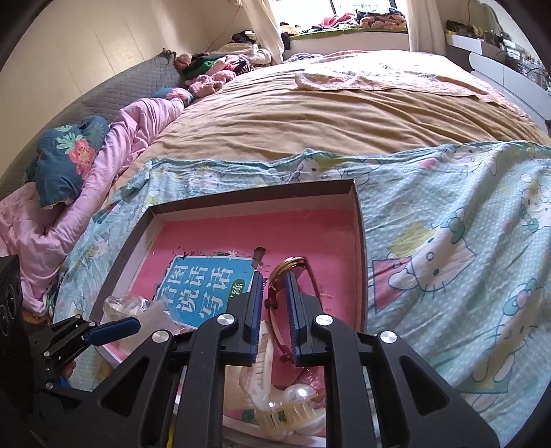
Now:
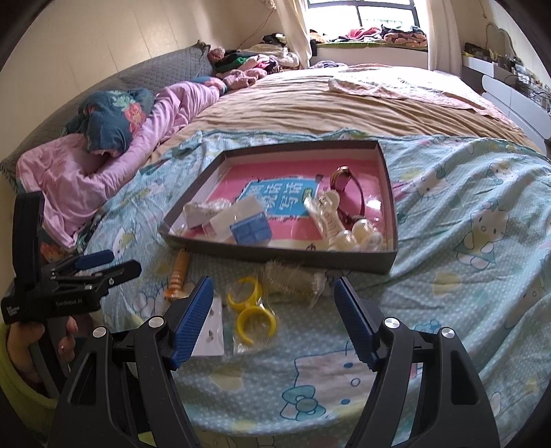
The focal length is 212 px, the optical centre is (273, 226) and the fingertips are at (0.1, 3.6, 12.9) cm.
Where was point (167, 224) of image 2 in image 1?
[94, 321]
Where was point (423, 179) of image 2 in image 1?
[429, 256]
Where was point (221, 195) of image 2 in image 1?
[147, 276]
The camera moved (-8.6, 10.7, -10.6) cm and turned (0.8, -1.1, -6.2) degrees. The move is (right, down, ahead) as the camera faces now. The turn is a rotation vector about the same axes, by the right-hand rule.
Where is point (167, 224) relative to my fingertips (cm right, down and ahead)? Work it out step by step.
In image 1: (94, 321)
Lens distortion: too large to triangulate
Depth ≈ 29.3 cm
Right of the camera ≈ -16.1 cm
Down from the camera ≈ -0.4 cm
Offset = (right, down, depth) − fingertips = (-16.1, -0.4, 29.3) − (0.1, 3.6, 12.9) = (-16.2, -4.0, 16.4) cm
Would the fingertips close on that exact spot? no
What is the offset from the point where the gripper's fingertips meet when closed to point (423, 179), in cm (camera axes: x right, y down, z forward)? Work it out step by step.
In image 1: (429, 256)
Lens distortion: too large to triangulate
Depth ≈ 24.0 cm
Right of the camera ≈ 21.2 cm
Down from the camera ≈ -6.8 cm
Offset = (right, down, depth) − fingertips = (21.2, -6.8, 24.0) − (0.1, 3.6, 12.9) = (21.1, -10.4, 11.1) cm
Would the fingertips close on that exact spot? no
